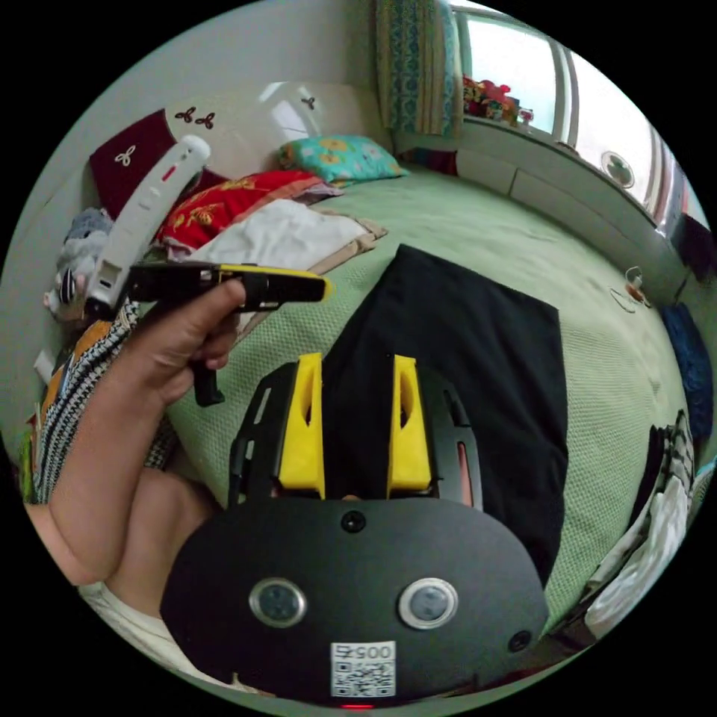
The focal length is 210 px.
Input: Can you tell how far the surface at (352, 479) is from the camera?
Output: Approximately 0.165m.
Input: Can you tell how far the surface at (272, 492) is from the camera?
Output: Approximately 0.054m.
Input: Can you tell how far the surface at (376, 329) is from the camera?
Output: Approximately 0.240m.
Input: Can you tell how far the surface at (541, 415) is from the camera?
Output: Approximately 0.175m.
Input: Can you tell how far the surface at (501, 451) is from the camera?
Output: Approximately 0.164m.
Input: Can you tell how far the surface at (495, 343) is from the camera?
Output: Approximately 0.225m.
